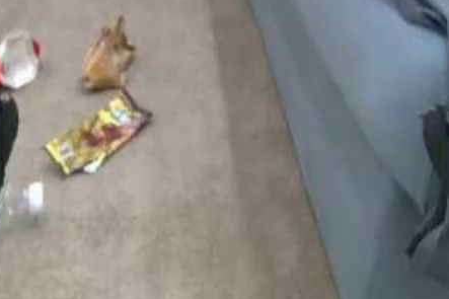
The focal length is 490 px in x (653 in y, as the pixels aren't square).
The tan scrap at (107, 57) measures 9.1 cm across.
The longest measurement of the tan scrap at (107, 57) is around 16.1 cm.
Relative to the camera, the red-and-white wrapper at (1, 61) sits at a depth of 94.1 cm.
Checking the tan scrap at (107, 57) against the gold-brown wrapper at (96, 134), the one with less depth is the gold-brown wrapper.
